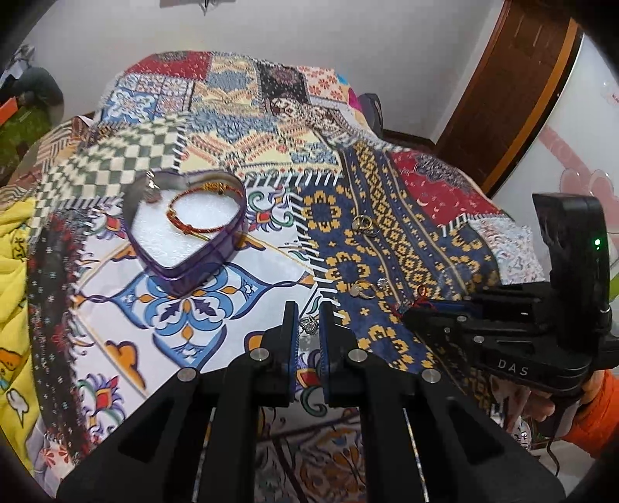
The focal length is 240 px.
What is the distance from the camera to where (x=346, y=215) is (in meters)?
0.233

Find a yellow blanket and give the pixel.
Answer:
(16, 252)

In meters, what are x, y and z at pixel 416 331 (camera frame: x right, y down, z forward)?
(0.081, 0.063, 0.162)

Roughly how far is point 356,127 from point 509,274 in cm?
51.8

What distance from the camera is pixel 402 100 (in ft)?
4.883

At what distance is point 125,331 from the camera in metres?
0.108

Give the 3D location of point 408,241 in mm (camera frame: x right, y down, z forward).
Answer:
(102, -8, 235)

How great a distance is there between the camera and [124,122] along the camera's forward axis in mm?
297

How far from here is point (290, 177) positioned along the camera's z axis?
0.218 metres

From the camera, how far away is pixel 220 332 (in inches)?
5.15

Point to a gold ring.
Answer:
(358, 289)

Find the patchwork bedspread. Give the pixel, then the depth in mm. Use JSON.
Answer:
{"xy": [406, 217], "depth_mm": 251}

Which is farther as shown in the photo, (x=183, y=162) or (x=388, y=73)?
(x=388, y=73)

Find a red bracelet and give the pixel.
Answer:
(194, 221)

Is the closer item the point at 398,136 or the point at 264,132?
the point at 264,132

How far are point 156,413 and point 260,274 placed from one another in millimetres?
128

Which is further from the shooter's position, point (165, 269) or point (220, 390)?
point (165, 269)

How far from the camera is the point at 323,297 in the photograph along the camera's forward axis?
168 mm

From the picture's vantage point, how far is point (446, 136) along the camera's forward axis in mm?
1688

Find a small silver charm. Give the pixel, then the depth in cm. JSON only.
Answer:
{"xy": [308, 324], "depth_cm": 15.4}

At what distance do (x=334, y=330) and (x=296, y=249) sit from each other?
0.104 m

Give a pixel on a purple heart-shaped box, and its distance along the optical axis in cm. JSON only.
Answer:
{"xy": [201, 259], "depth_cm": 13.5}

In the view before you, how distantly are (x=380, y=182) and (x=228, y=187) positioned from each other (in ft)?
0.564
